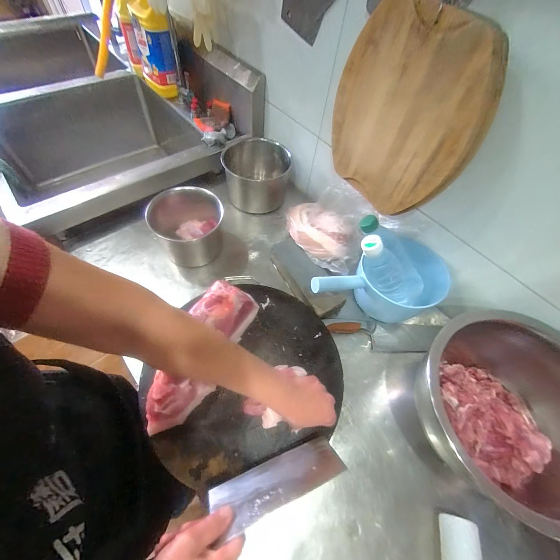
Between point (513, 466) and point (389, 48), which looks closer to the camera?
point (389, 48)

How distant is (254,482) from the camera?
361 mm

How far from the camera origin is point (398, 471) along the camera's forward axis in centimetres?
46.4

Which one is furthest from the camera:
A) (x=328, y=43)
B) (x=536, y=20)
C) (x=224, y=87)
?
(x=224, y=87)

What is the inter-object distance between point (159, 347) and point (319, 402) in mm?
233

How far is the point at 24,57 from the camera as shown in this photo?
3.419 ft

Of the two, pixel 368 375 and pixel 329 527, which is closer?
pixel 329 527

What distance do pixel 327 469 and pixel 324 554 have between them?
169mm

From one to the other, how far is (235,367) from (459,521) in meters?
0.411

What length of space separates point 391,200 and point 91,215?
674 mm

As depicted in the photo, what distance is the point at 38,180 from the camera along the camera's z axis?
37.01 inches

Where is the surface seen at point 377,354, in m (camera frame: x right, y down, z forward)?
(0.198, 0.153, 0.557)

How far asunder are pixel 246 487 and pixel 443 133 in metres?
0.538

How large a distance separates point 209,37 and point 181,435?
913mm

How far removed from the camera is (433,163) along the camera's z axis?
1.286 ft

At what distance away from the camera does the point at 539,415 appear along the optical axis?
0.447 meters

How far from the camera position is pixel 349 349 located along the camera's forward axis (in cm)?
55.7

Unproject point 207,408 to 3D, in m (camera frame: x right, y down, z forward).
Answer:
(-0.121, 0.215, 0.450)

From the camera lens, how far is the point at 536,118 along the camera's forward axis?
0.372 meters

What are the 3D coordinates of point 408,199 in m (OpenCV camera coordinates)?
(0.211, -0.133, 0.453)

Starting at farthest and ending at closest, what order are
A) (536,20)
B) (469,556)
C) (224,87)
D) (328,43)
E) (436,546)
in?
(224,87)
(328,43)
(436,546)
(469,556)
(536,20)

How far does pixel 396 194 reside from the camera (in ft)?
1.545

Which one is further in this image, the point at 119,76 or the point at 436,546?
the point at 119,76
